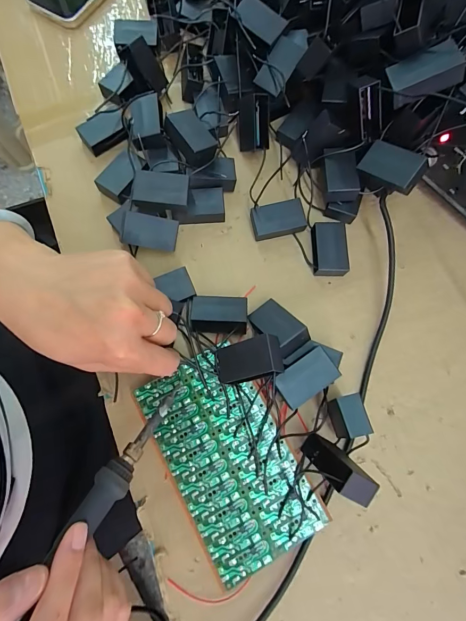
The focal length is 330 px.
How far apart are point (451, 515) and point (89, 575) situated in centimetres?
26.8

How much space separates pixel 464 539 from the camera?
10.77 inches

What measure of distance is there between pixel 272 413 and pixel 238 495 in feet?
0.219

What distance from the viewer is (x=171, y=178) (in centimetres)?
29.1

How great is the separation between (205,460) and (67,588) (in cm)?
11.4

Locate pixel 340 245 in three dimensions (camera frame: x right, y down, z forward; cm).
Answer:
(9.8, -6.0, 30.3)

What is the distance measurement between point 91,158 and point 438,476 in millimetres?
434

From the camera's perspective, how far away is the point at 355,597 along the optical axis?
0.858 ft

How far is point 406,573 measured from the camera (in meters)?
0.267

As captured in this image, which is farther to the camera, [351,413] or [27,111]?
[27,111]

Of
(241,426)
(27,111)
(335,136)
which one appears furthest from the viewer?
(27,111)

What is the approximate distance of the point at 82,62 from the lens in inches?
13.74

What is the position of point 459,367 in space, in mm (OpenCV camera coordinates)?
(202, 49, 304)

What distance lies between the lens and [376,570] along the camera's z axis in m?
0.266

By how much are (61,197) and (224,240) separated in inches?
6.72

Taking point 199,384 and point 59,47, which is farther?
point 59,47

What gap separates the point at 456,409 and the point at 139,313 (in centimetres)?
28.0

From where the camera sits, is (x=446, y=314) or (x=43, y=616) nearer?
(x=43, y=616)

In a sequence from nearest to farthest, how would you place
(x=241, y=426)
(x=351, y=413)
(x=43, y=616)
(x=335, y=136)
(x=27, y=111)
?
1. (x=43, y=616)
2. (x=351, y=413)
3. (x=241, y=426)
4. (x=335, y=136)
5. (x=27, y=111)

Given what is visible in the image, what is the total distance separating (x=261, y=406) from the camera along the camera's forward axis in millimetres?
277

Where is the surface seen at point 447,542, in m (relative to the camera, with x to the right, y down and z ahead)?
(0.166, 0.180, 0.273)

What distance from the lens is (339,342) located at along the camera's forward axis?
0.303 metres

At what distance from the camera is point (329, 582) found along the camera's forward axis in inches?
10.39
